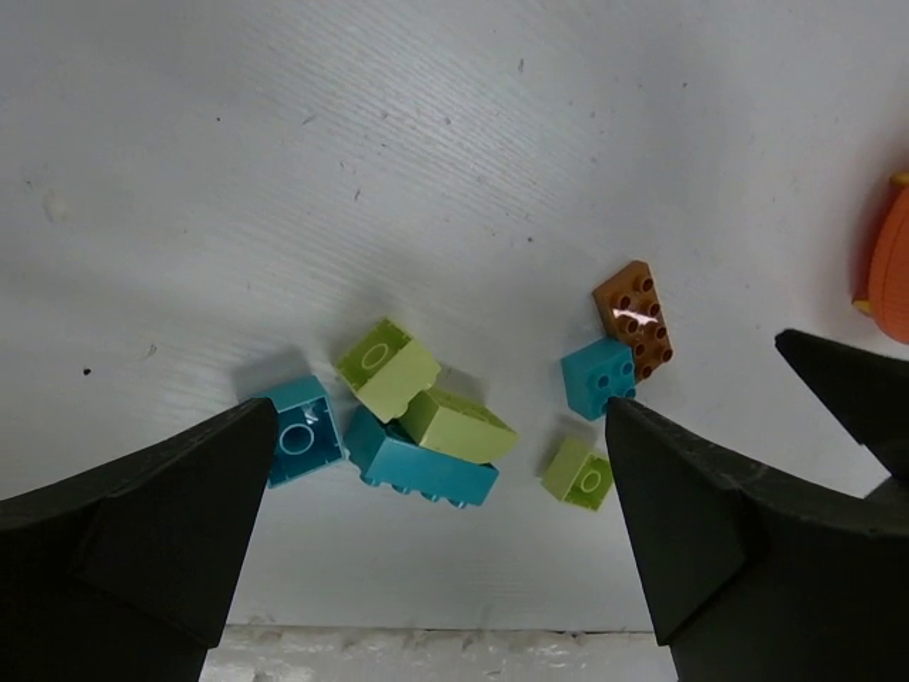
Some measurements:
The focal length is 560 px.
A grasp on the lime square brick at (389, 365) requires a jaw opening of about 0.03 m.
